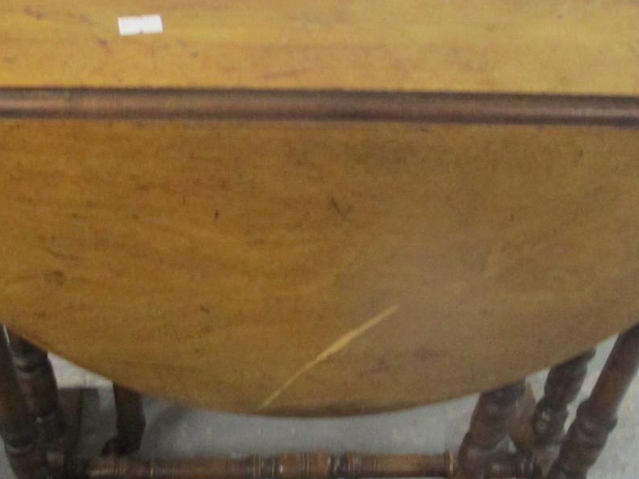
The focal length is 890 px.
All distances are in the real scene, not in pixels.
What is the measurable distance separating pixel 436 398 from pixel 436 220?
9.1 inches

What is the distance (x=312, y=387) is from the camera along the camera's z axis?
91 centimetres

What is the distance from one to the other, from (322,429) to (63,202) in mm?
885

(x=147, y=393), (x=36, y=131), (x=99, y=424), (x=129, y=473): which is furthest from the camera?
(x=99, y=424)

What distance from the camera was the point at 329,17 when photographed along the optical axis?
841 mm

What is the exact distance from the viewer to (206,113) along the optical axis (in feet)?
2.48

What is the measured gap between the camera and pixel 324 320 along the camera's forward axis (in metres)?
0.86

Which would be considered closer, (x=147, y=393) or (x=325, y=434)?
(x=147, y=393)

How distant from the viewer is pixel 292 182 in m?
0.78

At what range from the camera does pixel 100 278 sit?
2.72 feet

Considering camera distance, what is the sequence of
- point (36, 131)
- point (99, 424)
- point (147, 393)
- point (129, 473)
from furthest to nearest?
point (99, 424) > point (129, 473) > point (147, 393) > point (36, 131)

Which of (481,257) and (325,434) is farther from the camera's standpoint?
(325,434)

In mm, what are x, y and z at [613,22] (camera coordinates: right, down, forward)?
(282, -208, 863)

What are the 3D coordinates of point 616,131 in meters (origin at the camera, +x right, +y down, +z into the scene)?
(0.26, -0.09, 0.79)

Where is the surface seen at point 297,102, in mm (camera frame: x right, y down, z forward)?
(-19, -116, 759)

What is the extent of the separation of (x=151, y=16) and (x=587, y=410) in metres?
0.76

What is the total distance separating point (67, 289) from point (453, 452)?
0.79m

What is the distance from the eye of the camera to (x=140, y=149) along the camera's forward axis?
2.50ft

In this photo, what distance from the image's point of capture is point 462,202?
31.8 inches

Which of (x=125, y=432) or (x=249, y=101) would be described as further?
(x=125, y=432)

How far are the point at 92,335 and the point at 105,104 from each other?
9.7 inches

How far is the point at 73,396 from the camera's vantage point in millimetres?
1503

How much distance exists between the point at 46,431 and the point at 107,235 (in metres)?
0.61
